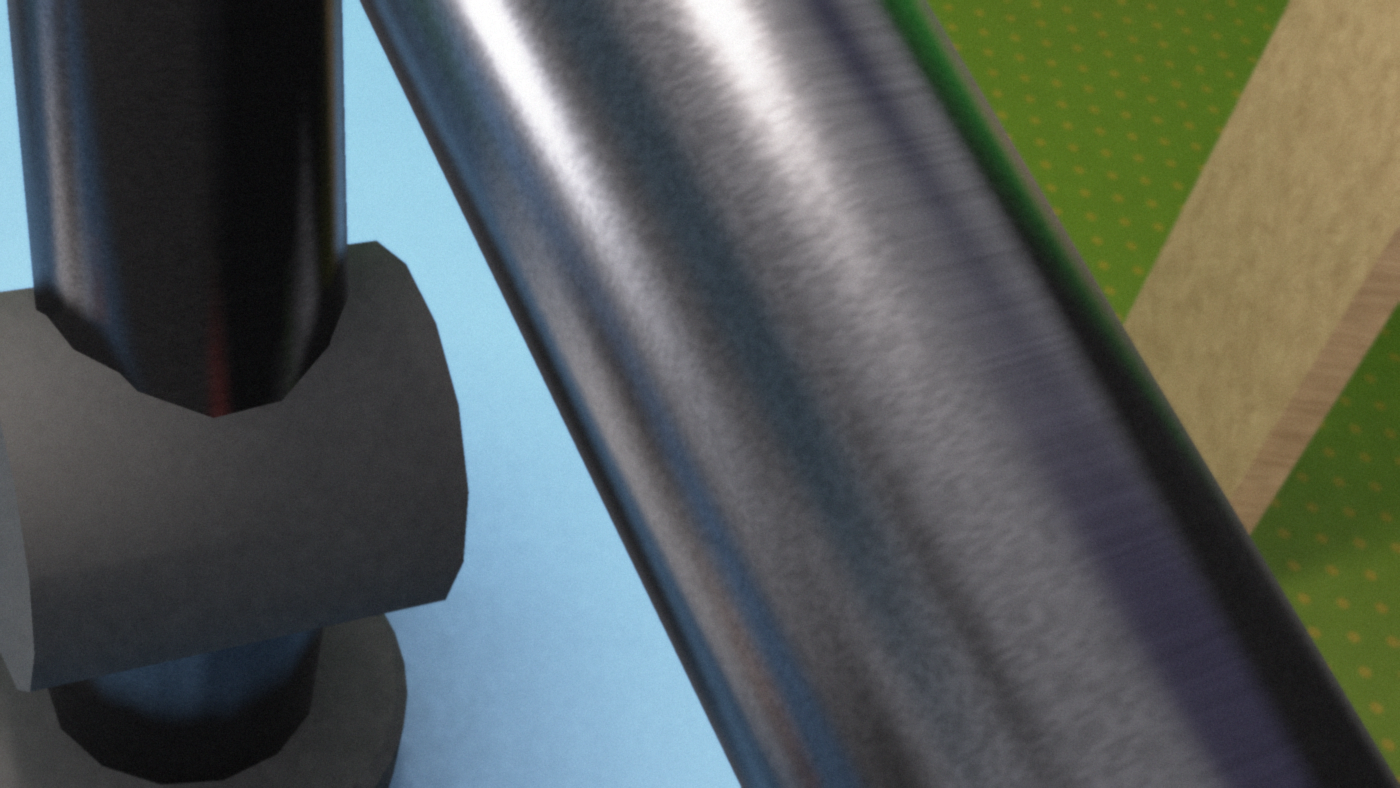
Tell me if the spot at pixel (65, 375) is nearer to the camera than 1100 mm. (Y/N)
Y

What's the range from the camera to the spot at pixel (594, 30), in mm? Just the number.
289

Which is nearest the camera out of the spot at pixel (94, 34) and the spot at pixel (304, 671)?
spot at pixel (94, 34)

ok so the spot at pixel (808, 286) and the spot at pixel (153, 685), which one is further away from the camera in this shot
spot at pixel (153, 685)

